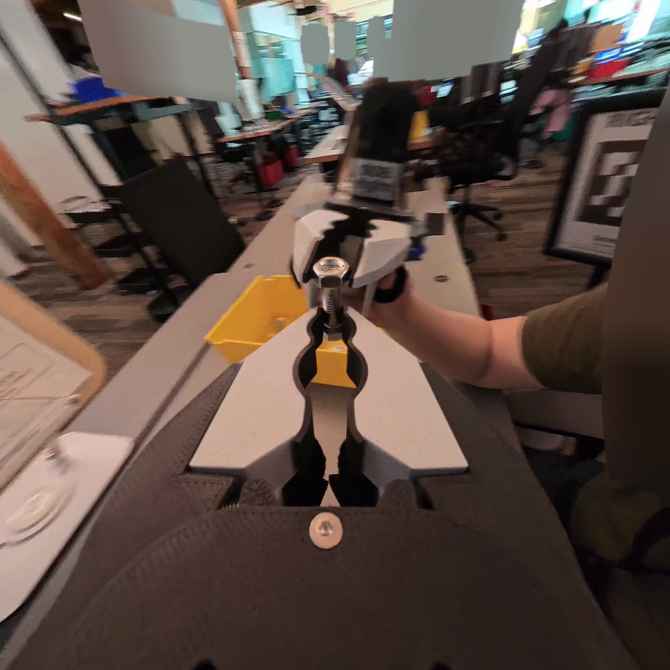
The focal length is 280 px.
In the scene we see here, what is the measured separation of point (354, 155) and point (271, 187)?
4.744m

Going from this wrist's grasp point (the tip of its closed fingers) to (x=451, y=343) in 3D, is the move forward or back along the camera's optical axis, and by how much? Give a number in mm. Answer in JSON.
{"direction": "forward", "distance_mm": 208}

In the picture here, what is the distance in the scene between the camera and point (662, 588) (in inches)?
10.19

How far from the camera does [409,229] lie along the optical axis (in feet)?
0.618

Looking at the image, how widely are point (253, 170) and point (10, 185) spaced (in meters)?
2.452

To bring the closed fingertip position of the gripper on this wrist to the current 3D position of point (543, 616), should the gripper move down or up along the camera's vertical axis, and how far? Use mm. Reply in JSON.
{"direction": "down", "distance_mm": 55}

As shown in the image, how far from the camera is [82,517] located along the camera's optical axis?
15.33 inches

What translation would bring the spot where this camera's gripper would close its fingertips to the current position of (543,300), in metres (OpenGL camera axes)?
(1.197, 0.185, -1.461)

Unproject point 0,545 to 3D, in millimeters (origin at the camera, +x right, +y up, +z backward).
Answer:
(-446, -281, -375)

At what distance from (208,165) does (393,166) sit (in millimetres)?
5822

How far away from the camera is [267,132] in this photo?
11.775 ft

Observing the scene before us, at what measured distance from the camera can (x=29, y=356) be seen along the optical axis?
0.353 metres

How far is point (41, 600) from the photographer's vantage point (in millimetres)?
329

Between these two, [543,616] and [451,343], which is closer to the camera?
[543,616]

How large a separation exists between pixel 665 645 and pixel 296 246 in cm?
46.2

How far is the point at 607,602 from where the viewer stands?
0.299 m

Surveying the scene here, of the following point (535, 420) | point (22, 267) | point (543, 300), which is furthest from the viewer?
point (22, 267)

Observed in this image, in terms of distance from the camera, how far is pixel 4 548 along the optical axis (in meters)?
0.373

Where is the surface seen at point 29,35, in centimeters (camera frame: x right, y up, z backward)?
(-395.9, 387.7, -364.2)

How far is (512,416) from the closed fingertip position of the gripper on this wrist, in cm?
52.5

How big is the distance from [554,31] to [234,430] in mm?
4322

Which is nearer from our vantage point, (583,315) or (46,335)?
(583,315)

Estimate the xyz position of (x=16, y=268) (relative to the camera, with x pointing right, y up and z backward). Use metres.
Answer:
(-3.485, 0.731, -3.073)

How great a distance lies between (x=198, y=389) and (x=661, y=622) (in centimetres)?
65.0

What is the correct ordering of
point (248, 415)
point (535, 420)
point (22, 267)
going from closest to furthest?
1. point (248, 415)
2. point (535, 420)
3. point (22, 267)

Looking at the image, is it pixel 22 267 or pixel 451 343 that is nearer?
pixel 451 343

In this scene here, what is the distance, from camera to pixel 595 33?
3.275m
